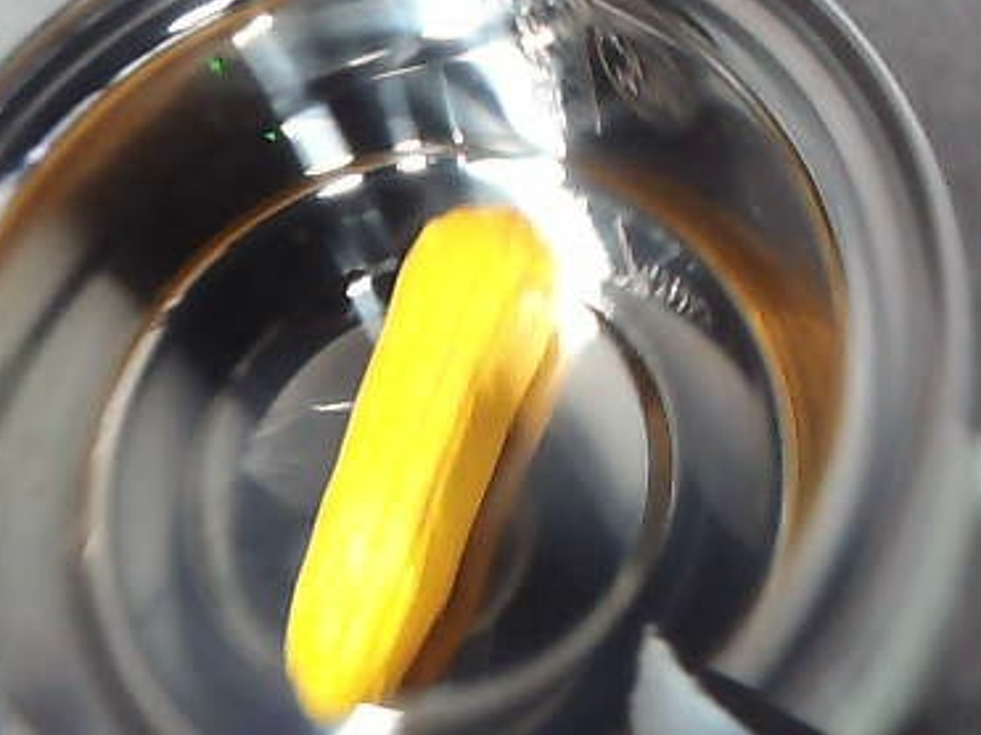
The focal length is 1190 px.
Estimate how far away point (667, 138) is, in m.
0.287
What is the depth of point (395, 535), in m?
0.278
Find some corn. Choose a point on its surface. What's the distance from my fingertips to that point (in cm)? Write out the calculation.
Where the fingertips would meet: at (319, 665), depth: about 13.4 cm
Corn: at (466, 345), depth: about 28.8 cm
Ahead = object depth - fingertip depth = 28.8 - 13.4 = 15.4 cm
Right of the fingertips: about 3.6 cm
Down from the fingertips: about -4.8 cm
Distance = sqrt(ahead^2 + right^2 + down^2) = sqrt(15.4^2 + 3.6^2 + (-4.8)^2) = 16.5 cm
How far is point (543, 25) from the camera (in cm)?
28.8
